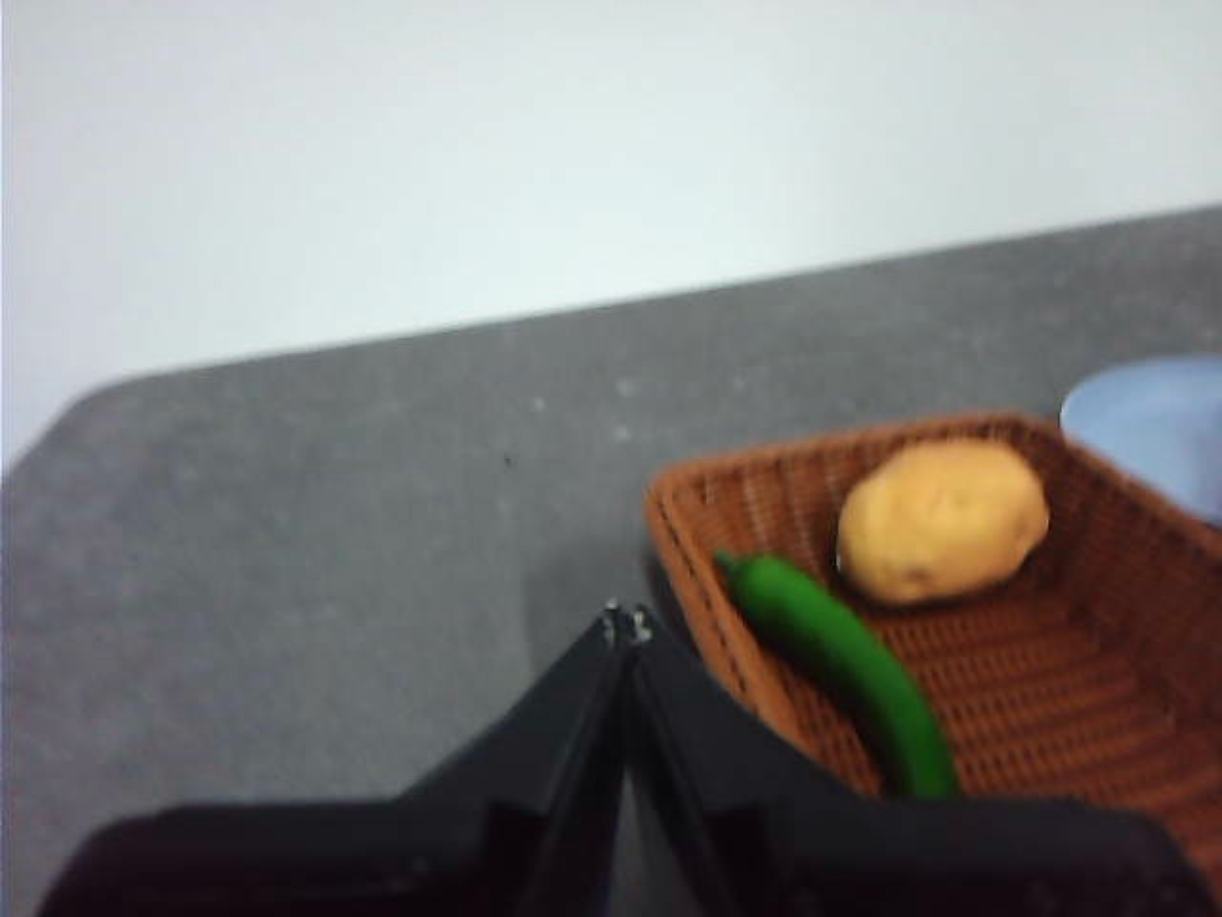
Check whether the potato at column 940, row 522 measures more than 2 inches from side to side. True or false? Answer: True.
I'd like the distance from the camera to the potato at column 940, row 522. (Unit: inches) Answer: 13.3 inches.
